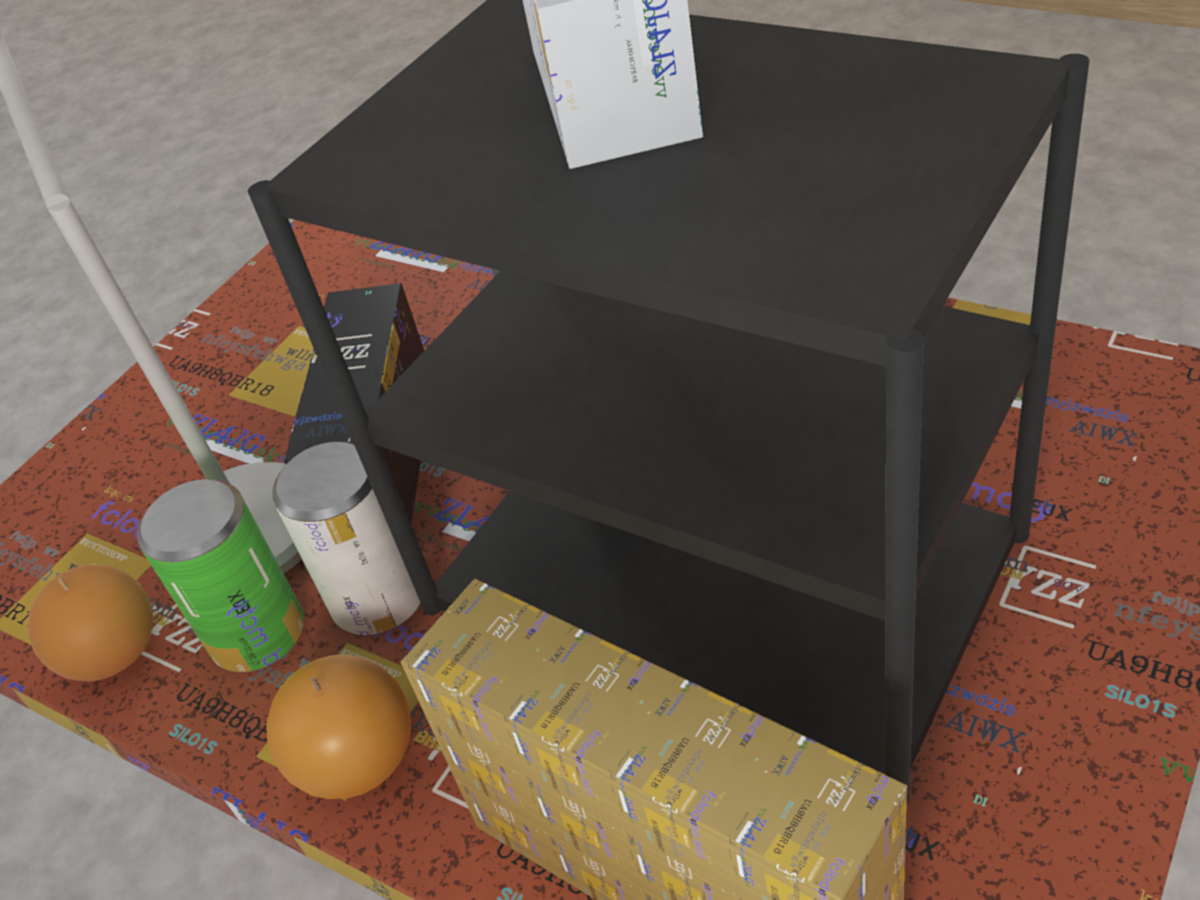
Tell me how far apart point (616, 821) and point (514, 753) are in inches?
2.28

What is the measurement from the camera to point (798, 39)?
0.618 metres

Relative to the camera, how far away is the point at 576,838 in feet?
2.024

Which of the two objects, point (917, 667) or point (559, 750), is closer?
point (559, 750)

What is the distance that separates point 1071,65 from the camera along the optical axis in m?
0.561

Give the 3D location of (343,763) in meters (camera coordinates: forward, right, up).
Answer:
(0.689, -0.142, -0.174)

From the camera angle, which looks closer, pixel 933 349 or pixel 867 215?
pixel 867 215

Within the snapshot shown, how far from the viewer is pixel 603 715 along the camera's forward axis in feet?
1.820

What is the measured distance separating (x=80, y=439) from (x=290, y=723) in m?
0.437

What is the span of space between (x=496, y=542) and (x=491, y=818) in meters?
0.213

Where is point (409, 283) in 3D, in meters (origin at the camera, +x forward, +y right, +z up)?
(1.094, -0.167, 0.146)

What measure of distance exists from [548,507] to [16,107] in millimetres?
403

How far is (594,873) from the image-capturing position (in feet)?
2.091

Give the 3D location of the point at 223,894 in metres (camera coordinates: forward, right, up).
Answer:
(1.664, -0.504, -0.594)

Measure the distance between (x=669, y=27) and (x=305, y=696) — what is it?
0.410 metres

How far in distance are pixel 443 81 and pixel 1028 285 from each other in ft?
6.048

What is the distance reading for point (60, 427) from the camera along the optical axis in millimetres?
2429

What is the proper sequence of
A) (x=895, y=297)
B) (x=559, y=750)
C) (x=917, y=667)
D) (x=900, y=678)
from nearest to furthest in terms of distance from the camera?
(x=895, y=297), (x=559, y=750), (x=900, y=678), (x=917, y=667)

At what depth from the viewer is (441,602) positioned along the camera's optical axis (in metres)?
0.817

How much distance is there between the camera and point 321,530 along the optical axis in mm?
742

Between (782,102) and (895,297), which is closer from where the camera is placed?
(895,297)

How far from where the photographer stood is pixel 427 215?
0.559 metres

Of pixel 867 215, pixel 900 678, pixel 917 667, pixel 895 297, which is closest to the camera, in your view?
pixel 895 297
